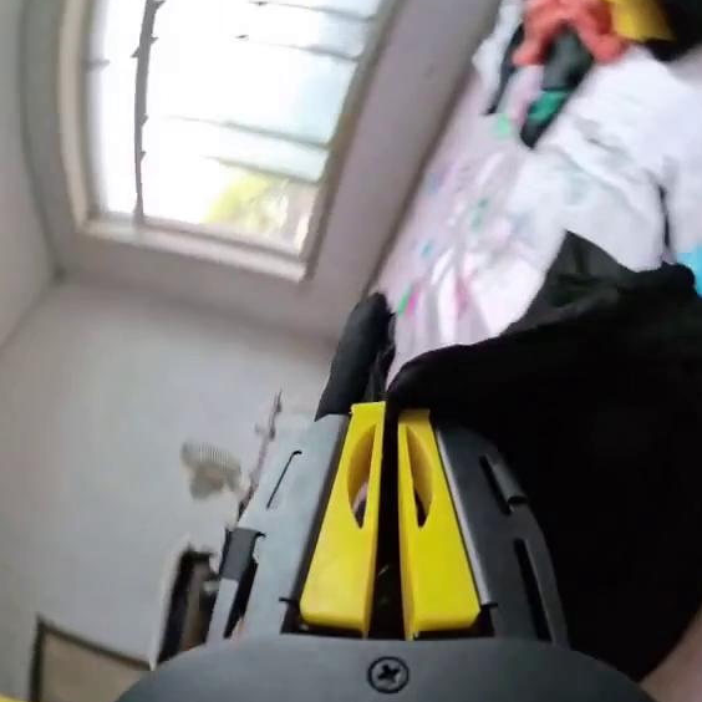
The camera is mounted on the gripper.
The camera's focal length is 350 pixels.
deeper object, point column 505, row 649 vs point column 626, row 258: Point column 626, row 258.
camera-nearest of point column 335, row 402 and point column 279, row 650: Point column 279, row 650.
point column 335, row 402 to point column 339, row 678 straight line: 114 centimetres.
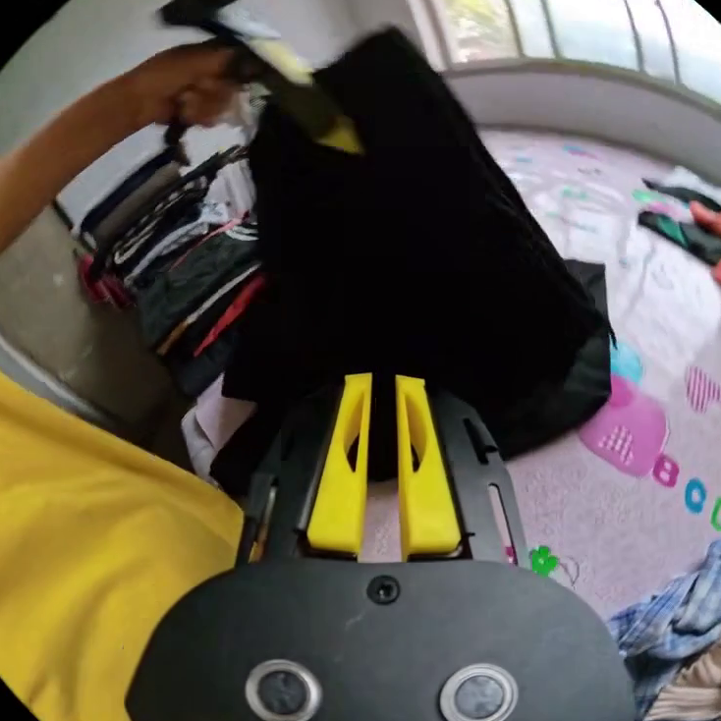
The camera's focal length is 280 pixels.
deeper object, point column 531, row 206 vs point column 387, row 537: Point column 531, row 206.
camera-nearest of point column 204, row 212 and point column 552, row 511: Point column 552, row 511.
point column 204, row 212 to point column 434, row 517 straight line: 101 centimetres.
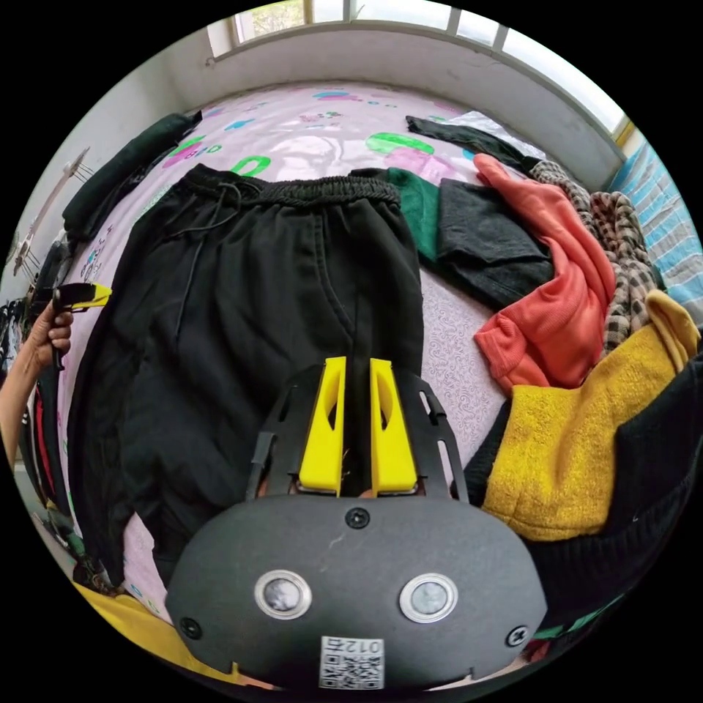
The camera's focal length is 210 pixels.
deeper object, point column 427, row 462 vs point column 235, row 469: Point column 235, row 469.
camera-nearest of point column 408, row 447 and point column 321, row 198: Point column 408, row 447.
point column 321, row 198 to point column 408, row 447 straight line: 25 centimetres.
